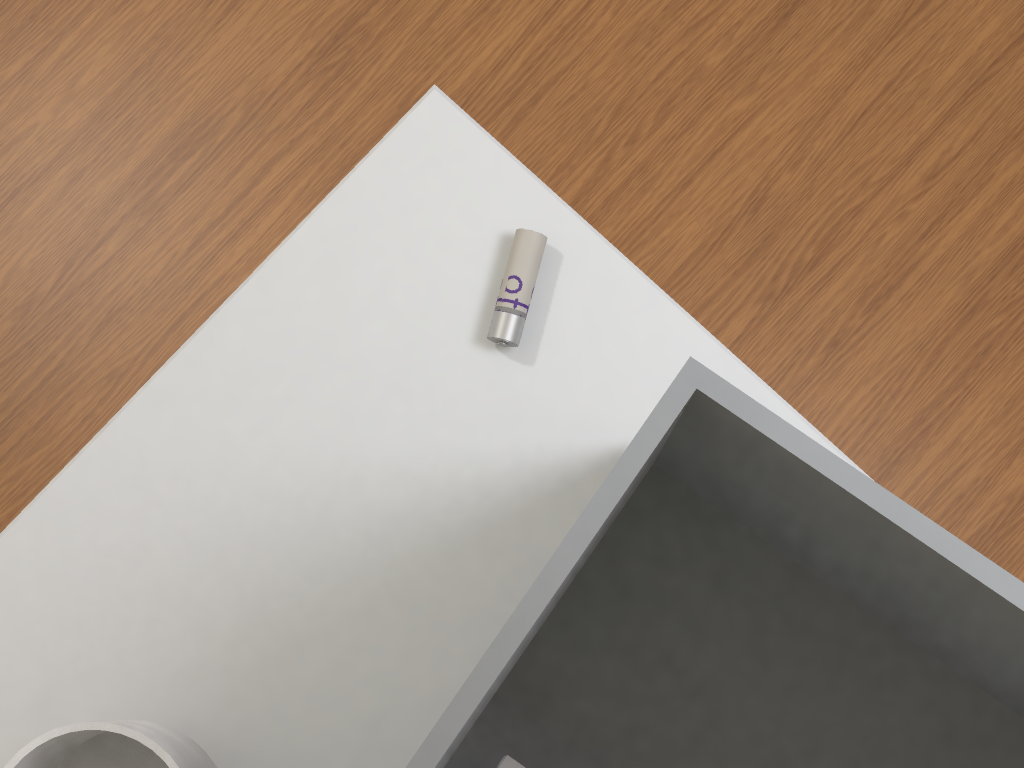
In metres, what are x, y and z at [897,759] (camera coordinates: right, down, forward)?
(0.163, 0.159, 0.880)

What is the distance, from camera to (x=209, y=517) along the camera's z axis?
899 millimetres

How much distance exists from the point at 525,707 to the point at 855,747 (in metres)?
0.140

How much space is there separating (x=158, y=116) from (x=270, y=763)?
801mm

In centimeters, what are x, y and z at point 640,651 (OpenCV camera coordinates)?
(5.5, 11.4, 88.7)

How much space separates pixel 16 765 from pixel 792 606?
327mm

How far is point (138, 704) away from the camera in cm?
88.7

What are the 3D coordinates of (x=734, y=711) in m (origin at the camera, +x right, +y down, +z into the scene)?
(0.094, 0.139, 0.883)

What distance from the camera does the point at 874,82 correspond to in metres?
1.581

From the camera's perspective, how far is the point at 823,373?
1.547 metres

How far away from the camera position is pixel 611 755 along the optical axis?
881 millimetres

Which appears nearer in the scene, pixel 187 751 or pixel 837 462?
pixel 837 462

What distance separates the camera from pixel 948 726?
88.2cm

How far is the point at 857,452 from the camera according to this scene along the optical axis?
5.045 feet

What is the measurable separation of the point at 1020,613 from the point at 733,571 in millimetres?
223

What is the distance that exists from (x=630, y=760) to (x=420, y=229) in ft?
0.812

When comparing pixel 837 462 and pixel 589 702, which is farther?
pixel 589 702

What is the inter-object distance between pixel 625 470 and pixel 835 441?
34.72 inches

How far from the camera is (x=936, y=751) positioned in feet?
2.889

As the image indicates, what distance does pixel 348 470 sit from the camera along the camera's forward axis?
0.902 metres
